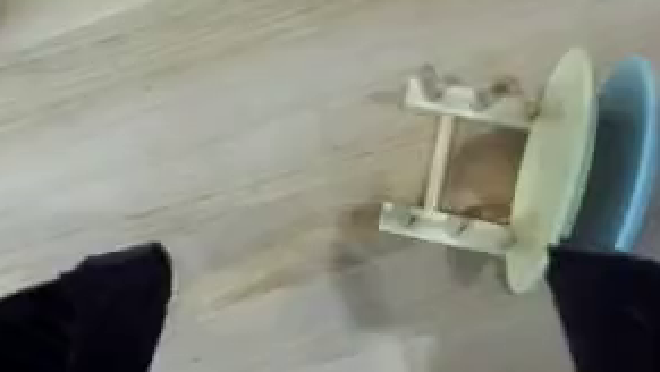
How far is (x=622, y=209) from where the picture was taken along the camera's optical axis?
320mm

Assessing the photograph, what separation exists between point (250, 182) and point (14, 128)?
0.148 metres

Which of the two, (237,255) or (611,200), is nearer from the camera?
(611,200)

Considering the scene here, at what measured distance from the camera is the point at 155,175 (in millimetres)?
478

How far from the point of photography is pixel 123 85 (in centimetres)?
48.7

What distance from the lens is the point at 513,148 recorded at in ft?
1.452

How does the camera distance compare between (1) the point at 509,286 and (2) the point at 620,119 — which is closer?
(2) the point at 620,119

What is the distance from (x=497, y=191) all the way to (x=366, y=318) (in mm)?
98

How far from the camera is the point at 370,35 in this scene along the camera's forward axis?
0.465m

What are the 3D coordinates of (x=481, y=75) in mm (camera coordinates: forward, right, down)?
(452, 83, -60)

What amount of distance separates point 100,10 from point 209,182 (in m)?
0.124

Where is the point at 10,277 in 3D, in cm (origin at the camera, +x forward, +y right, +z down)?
(48.6, -18.5, 5.4)

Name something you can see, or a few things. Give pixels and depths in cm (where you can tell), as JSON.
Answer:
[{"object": "dish rack", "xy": [461, 162], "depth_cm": 44.8}, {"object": "blue plate", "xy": [622, 150], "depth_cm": 33.7}, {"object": "cream-yellow plate", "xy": [552, 168]}]

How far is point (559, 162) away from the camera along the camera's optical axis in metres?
0.376

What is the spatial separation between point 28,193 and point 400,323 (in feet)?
0.753

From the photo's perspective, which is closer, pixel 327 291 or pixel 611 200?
pixel 611 200

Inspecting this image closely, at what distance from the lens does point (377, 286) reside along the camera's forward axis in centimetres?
44.8

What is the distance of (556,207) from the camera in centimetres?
35.8
